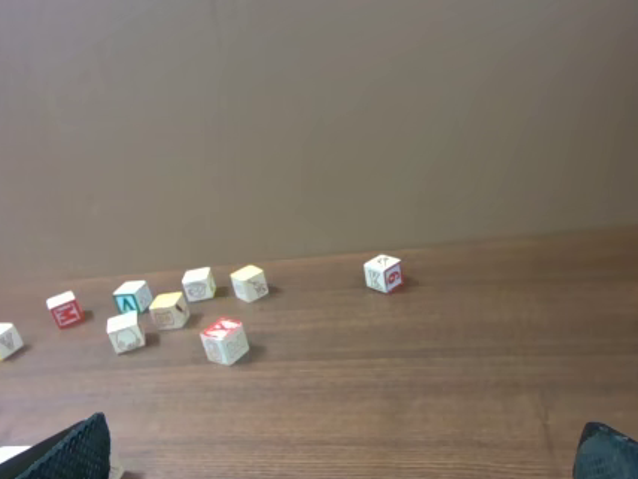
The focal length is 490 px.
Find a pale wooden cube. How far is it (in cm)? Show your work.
Position in the image: (170, 308)
Edge pixels: (164, 295), (175, 328)
Apparent size = sqrt((175 - 164)^2 + (328 - 295)^2) = 35 px
True size ≈ 3.9 cm
Distance = focal length * true size / apparent size = 490 * 3.9 / 35 = 54.6 cm
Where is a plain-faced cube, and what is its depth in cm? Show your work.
Position in the image: (382, 269)
Edge pixels: (364, 273), (401, 273)
Apparent size = 401 - 364 = 37 px
True size ≈ 4.1 cm
Distance = focal length * true size / apparent size = 490 * 4.1 / 37 = 54.3 cm
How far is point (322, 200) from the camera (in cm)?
62.1
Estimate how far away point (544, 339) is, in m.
0.414
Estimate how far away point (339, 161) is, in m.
0.596
